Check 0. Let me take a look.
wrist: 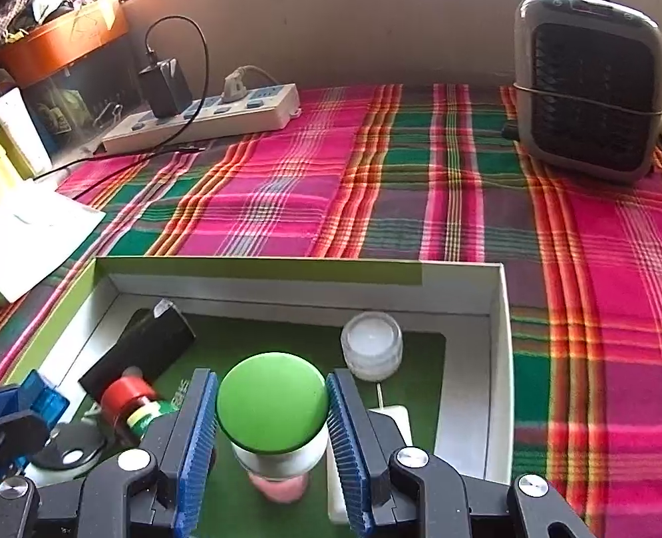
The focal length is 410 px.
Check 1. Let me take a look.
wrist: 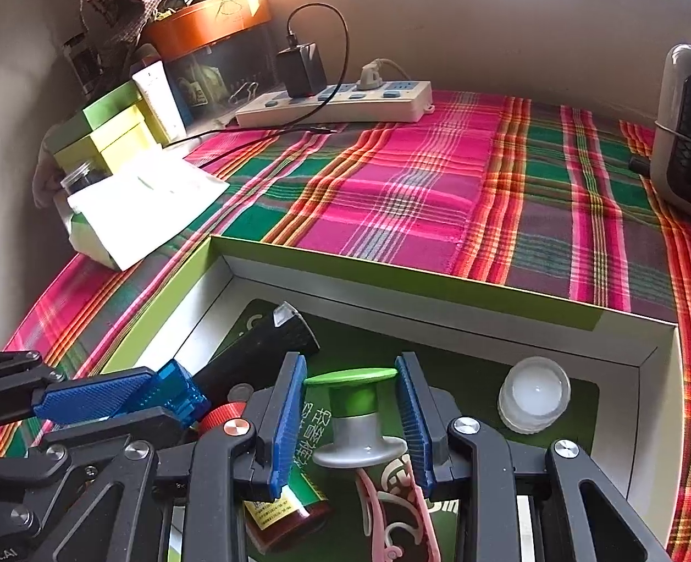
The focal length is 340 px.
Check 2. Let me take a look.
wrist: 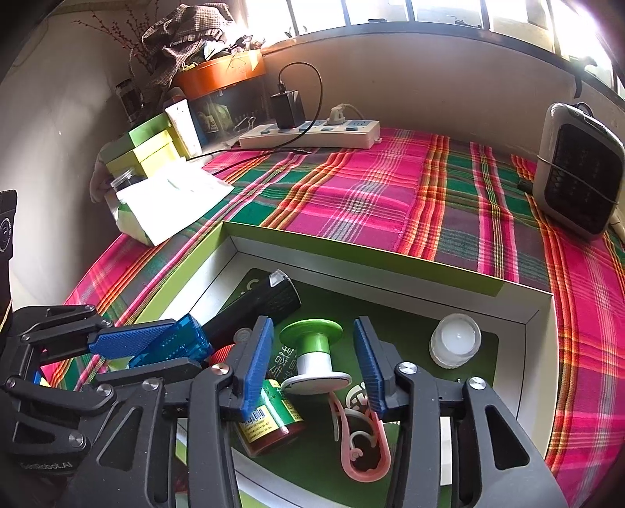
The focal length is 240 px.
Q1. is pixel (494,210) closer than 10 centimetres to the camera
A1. No.

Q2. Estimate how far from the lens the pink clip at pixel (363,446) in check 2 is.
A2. The estimated depth of the pink clip at pixel (363,446) in check 2 from the camera is 8.3 centimetres.

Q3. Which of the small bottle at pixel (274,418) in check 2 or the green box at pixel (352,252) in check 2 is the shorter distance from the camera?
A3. Comparing the small bottle at pixel (274,418) in check 2 with the green box at pixel (352,252) in check 2, the nearer to the camera is the small bottle.

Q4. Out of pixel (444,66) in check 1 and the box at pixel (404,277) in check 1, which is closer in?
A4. Between pixel (444,66) in check 1 and the box at pixel (404,277) in check 1, the lens is nearest to the box at pixel (404,277) in check 1.

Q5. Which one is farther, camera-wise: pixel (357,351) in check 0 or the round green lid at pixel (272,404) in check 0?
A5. In terms of distance to the camera, between pixel (357,351) in check 0 and the round green lid at pixel (272,404) in check 0 the larger belongs to pixel (357,351) in check 0.

